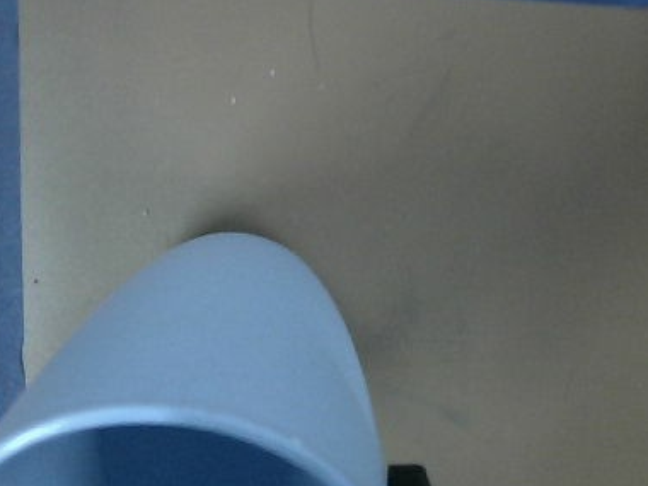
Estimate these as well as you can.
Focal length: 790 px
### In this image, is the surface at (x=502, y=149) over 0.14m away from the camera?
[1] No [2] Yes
[2]

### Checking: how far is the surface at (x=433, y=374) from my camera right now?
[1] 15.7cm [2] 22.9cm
[2]

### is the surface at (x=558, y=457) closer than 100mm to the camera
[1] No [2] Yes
[1]

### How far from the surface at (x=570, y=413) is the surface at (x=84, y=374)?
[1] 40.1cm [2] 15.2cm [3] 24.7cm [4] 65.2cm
[2]

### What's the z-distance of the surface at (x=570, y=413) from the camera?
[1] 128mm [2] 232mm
[2]

